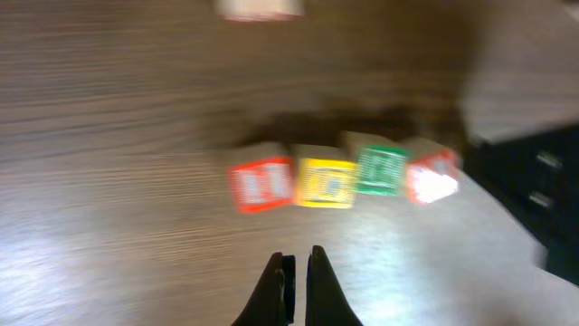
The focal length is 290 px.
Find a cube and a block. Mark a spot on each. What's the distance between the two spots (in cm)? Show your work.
Cube: at (432, 159), depth ≈ 18.6 cm
Block: at (327, 172), depth ≈ 16.8 cm
Offset across the image ≈ 7.0 cm
Depth offset = 18.6 - 16.8 = 1.8 cm
Straight-line distance = sqrt(offset across the image^2 + depth offset^2) = sqrt(7.0^2 + 1.8^2) = 7.2 cm
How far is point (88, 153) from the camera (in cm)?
16.6
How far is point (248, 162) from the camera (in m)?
0.185
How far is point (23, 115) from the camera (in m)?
0.153
